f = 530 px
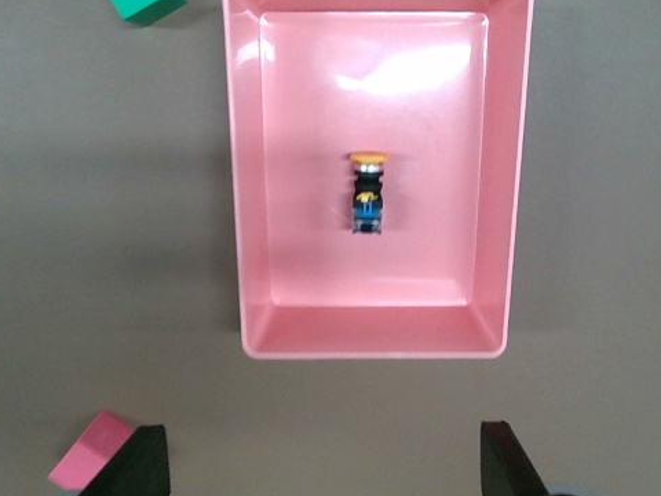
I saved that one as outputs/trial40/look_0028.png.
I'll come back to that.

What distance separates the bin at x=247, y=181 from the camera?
48.1 cm.
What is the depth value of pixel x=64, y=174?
55.3 cm.
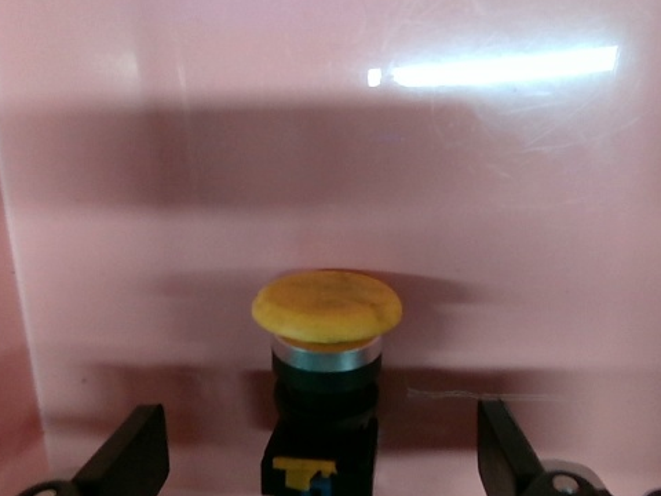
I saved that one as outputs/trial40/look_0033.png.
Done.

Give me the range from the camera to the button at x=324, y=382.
14.0 cm.
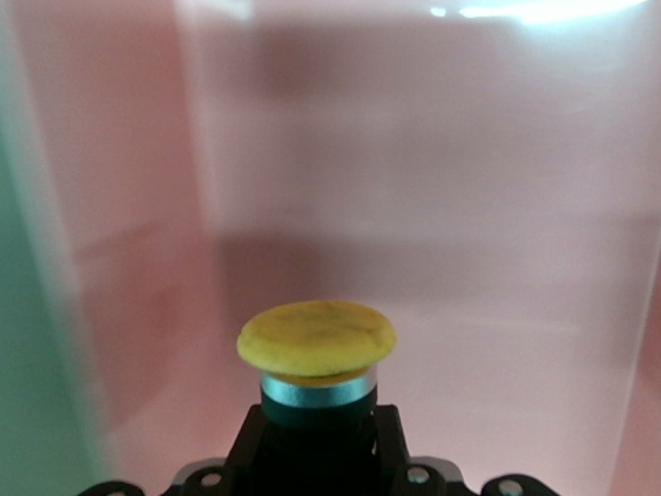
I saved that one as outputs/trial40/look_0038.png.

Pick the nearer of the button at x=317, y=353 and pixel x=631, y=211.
The button at x=317, y=353.
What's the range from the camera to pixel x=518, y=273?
24.9 cm.
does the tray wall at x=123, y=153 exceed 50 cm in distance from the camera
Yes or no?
No.
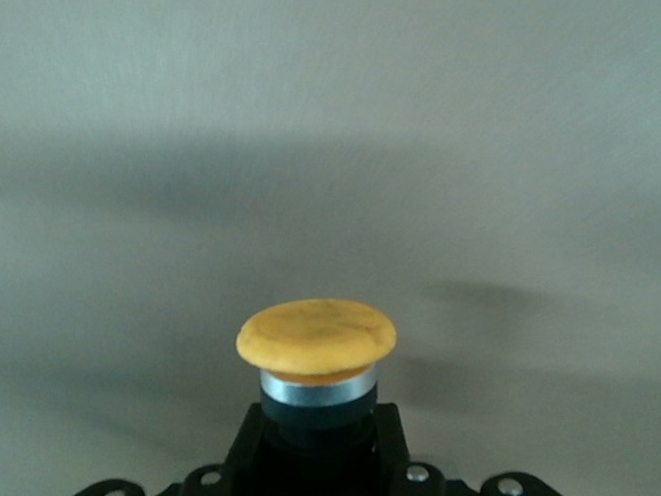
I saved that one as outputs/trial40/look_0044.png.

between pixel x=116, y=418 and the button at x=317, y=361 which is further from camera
Pixel x=116, y=418.
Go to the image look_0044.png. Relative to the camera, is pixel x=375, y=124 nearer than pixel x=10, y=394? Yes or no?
Yes.
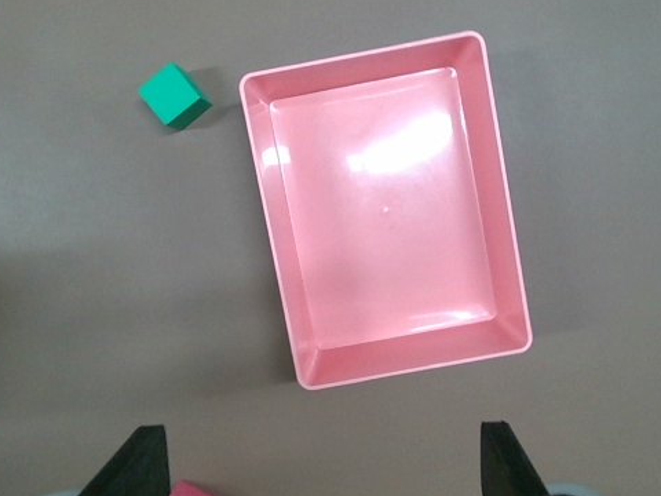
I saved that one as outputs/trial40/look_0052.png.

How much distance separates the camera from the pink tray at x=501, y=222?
54.0 cm.
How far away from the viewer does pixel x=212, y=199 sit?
62.9 cm.
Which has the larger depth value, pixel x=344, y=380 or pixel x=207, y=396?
Pixel x=207, y=396.
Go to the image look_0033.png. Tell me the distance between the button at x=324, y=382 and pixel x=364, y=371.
1.1 cm.
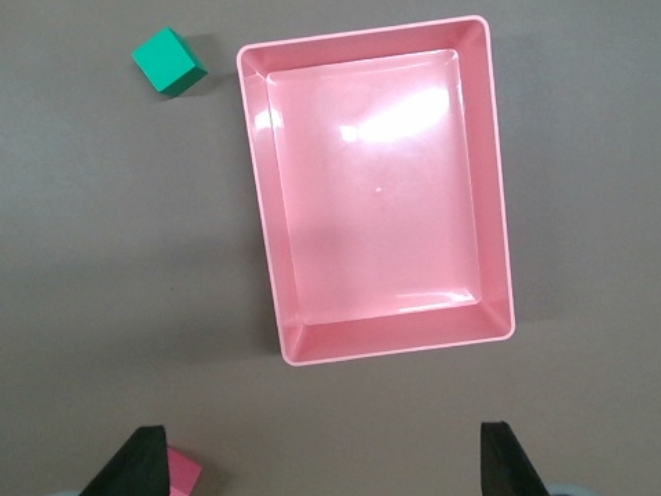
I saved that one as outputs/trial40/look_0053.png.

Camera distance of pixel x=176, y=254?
64.0 cm.
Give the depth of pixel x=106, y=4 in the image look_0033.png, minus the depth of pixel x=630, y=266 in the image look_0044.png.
-3.6 cm.
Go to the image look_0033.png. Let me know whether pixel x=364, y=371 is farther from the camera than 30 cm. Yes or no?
No.
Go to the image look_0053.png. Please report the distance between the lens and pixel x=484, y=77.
51.1 cm.
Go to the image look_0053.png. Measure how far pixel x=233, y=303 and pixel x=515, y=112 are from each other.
39.8 cm.
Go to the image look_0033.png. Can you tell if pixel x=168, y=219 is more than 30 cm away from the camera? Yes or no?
No.
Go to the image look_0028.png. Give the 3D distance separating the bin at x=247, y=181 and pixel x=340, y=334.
17.3 cm.
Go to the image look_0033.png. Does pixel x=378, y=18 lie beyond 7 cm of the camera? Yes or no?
Yes.
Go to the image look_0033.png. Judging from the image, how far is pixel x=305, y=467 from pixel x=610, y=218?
10.5 cm.
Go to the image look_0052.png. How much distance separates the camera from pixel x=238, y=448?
66.1 cm.
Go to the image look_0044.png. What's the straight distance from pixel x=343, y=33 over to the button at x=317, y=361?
12.8 cm.
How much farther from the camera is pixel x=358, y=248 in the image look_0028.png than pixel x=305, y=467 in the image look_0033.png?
42.2 cm.
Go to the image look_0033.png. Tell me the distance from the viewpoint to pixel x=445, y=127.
14.1 cm.
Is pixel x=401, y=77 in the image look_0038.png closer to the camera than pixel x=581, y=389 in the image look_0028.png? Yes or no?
Yes.
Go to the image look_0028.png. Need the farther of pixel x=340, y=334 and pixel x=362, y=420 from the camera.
Pixel x=362, y=420.
